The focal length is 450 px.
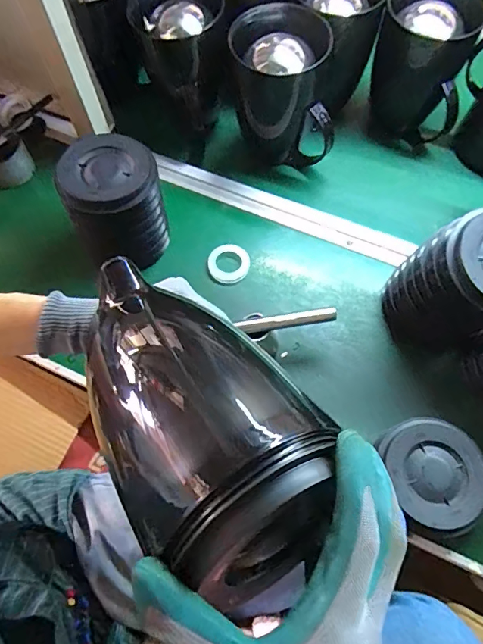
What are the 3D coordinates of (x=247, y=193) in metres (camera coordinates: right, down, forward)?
(0.009, -0.196, 0.688)

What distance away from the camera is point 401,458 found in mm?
501

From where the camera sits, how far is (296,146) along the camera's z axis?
27.79 inches

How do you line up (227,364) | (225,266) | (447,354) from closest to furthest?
1. (227,364)
2. (447,354)
3. (225,266)

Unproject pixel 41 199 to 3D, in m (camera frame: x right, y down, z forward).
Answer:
(-0.325, -0.198, 0.732)

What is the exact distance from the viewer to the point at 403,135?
0.742 meters

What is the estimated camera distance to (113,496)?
0.475 metres

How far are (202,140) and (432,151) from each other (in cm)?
38.3

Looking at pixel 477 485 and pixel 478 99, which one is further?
pixel 478 99

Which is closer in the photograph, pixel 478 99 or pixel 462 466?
pixel 462 466

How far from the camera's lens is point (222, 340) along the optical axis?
353 millimetres

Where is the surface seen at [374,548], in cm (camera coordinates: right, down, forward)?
(6.0, 10.3, 20.5)

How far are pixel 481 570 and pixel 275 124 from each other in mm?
632

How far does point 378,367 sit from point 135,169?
1.315 ft

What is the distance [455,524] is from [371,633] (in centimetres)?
31.8

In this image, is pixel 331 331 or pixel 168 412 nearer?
pixel 168 412

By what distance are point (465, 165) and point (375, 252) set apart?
0.755 ft

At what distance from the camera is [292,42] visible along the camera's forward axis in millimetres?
597

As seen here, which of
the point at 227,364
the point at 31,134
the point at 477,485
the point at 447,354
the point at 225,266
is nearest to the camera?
the point at 227,364

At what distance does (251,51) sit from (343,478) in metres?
0.562

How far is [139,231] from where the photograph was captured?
585 mm

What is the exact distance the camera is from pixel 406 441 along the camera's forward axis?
50.8 centimetres

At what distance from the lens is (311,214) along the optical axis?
67.6cm
